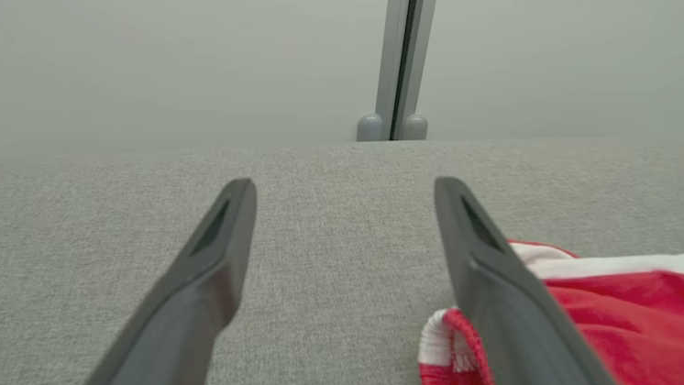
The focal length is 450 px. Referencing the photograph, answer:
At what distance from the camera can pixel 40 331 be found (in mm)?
195

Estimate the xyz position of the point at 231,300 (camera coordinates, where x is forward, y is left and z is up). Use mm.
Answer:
(84, 20, -20)

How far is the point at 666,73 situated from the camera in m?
0.724

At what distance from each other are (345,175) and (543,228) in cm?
13.3

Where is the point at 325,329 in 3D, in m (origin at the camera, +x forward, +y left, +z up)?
(0.202, 0.007, -0.060)

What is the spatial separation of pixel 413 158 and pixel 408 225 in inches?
3.76

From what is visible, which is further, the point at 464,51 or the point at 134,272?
the point at 464,51

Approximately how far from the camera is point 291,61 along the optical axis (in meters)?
0.626

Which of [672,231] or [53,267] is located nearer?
[53,267]

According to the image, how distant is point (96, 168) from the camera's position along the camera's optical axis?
1.037ft

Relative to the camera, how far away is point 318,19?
597 mm

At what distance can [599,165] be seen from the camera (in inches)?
13.86

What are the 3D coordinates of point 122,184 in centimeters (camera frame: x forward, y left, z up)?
(29.7, 14.3, 0.5)

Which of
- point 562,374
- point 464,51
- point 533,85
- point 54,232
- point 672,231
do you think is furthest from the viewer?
point 533,85

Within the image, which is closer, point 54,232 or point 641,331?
point 641,331

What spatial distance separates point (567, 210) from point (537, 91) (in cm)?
49.2

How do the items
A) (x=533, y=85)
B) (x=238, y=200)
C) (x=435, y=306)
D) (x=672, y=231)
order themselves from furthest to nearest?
(x=533, y=85) > (x=672, y=231) > (x=435, y=306) > (x=238, y=200)

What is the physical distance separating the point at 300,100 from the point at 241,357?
0.516 meters

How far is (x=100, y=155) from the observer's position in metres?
0.331

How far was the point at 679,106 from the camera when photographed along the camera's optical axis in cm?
77.1

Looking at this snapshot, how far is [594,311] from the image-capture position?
0.176 meters

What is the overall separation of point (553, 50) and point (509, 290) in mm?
709

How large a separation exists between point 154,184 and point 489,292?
0.873ft
